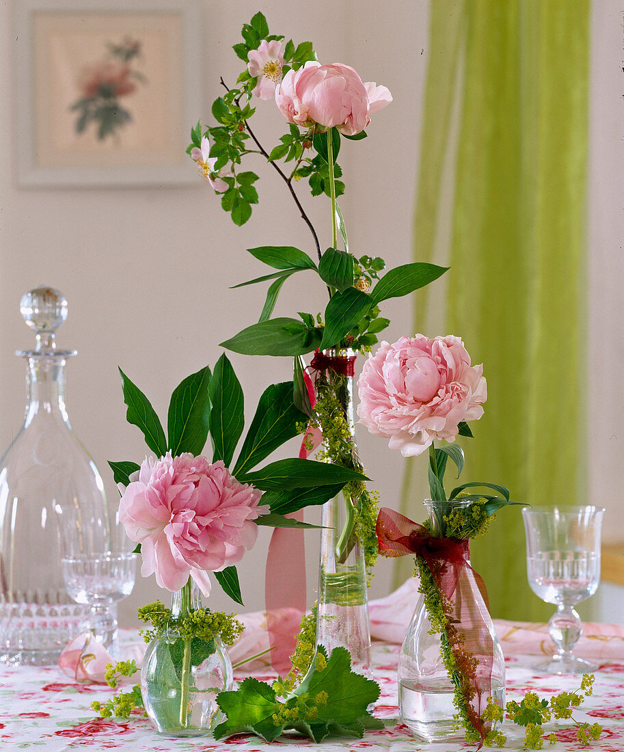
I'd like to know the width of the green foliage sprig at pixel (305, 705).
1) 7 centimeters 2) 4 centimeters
1)
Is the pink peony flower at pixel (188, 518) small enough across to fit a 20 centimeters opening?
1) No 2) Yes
2)
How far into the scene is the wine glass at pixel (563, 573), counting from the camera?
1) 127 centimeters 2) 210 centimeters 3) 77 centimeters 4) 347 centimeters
1)
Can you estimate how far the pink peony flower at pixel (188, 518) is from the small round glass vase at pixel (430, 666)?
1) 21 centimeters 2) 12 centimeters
1)
